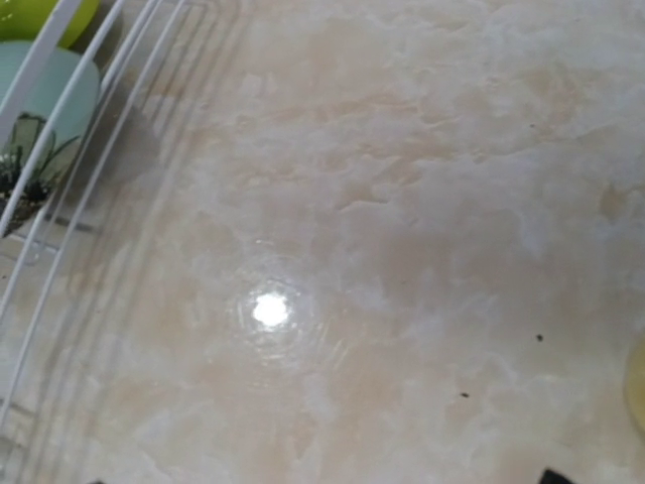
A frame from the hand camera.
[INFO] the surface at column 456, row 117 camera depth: 28 cm
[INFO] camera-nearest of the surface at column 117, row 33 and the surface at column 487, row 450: The surface at column 487, row 450
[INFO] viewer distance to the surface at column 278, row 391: 25 cm
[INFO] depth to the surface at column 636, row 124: 27 cm
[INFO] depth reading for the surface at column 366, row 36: 31 cm
